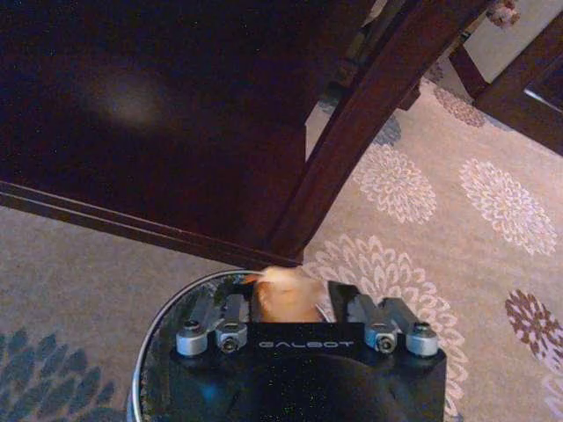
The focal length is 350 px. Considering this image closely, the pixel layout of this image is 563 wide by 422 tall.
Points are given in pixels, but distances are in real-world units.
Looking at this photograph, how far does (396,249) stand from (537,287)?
20.46 inches

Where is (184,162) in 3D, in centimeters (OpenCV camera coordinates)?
(-20.0, -10.9, 73.6)

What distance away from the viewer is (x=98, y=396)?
1.667 feet

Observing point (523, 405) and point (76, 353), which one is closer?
point (76, 353)

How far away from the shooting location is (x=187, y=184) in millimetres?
715

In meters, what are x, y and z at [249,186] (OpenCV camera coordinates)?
(-0.064, -0.059, 0.770)

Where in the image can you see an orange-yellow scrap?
(286, 294)

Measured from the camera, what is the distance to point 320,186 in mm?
566

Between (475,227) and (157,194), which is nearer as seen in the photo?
(157,194)

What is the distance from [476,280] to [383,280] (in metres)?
0.330

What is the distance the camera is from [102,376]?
522 mm

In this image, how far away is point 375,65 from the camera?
422 millimetres

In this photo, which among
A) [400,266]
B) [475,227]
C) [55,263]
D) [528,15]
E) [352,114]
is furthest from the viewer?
[528,15]

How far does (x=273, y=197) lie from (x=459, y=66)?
5.733 feet

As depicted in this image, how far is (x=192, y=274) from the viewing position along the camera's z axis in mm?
660

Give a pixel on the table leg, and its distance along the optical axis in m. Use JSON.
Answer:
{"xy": [352, 141], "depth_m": 0.506}

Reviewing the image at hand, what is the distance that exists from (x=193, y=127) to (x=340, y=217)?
42.8 cm

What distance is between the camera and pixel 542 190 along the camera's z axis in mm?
1460

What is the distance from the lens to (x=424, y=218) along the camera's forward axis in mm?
1027
